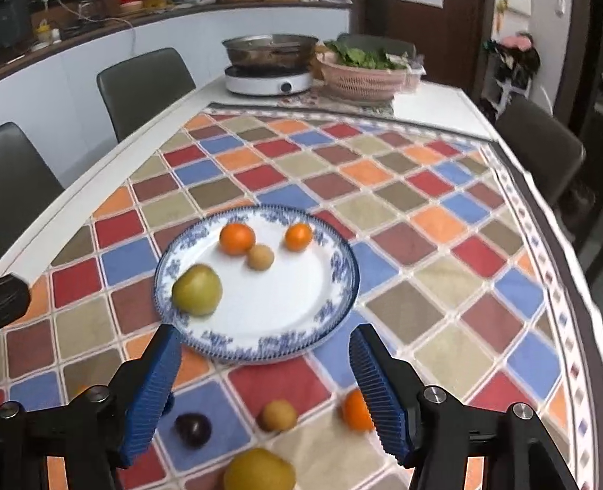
Which is closer to where the photo was taken from, the brown fruit at (277, 415) or the blue-rimmed white plate at (346, 295)?
The brown fruit, by the look of it.
Which is farther away in this picture, the green pear at (197, 290) or the yellow pear at (259, 480)?
That's the green pear.
How much distance separates the camera from point (108, 148)?
Approximately 113.6 cm.
